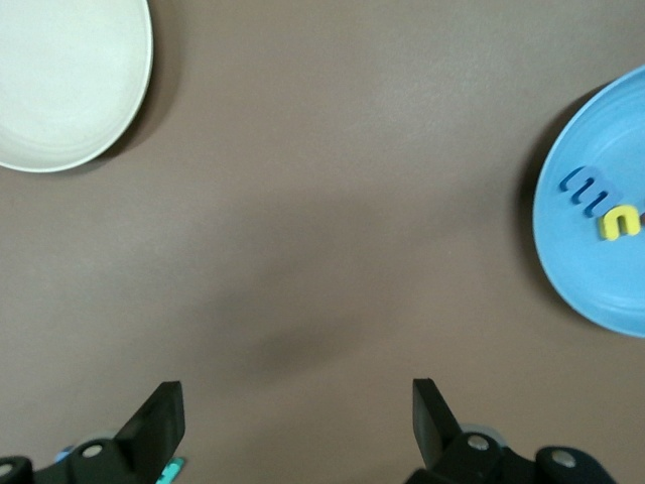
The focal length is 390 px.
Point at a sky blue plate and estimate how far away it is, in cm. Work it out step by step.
Location: (595, 271)
Edges: (589, 102), (589, 319)
Size in pixels = 319 - 102 = 217 px
True size ≈ 15.5 cm
Depth = focal length × true size / size in pixels = 390 × 15.5 / 217 = 27.9 cm
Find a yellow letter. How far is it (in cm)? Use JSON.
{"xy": [621, 219], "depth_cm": 28.4}
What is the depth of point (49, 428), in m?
0.378
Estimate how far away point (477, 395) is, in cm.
33.3
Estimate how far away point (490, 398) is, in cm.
33.2
